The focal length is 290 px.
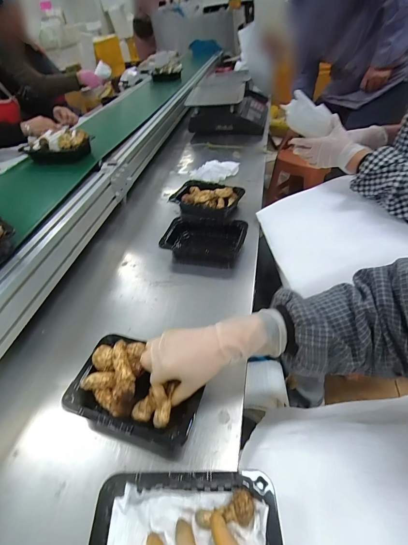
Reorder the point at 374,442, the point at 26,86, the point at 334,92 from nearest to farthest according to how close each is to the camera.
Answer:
the point at 374,442 → the point at 334,92 → the point at 26,86

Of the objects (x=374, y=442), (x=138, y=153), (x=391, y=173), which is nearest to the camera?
(x=374, y=442)

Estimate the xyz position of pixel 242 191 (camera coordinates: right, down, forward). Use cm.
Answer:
(11.5, -23.9, 84.5)

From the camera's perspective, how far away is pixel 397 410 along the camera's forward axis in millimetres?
397

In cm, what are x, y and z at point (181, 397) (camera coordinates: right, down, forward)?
(-3.0, 16.5, 37.9)

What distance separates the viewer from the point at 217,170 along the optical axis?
974 millimetres

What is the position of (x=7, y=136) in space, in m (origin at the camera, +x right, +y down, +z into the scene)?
(-0.968, -0.672, 1.415)

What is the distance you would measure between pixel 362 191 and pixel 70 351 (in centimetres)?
81.2

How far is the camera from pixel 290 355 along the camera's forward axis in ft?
1.238

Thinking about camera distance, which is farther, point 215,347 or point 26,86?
point 26,86

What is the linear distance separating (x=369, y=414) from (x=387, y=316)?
17.7cm

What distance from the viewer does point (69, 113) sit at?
151.0 centimetres

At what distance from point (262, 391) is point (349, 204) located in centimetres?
48.2

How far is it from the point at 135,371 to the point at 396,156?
2.128 feet

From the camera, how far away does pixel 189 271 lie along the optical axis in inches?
25.16

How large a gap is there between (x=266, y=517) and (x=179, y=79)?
226.2cm

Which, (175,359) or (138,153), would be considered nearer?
(175,359)

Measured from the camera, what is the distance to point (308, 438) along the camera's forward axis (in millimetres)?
373

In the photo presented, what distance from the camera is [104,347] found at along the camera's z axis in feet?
1.447

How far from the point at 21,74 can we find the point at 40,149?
3.753ft

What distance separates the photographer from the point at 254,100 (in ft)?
5.222

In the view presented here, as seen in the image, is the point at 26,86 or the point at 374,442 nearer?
the point at 374,442

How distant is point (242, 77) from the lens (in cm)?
162.8
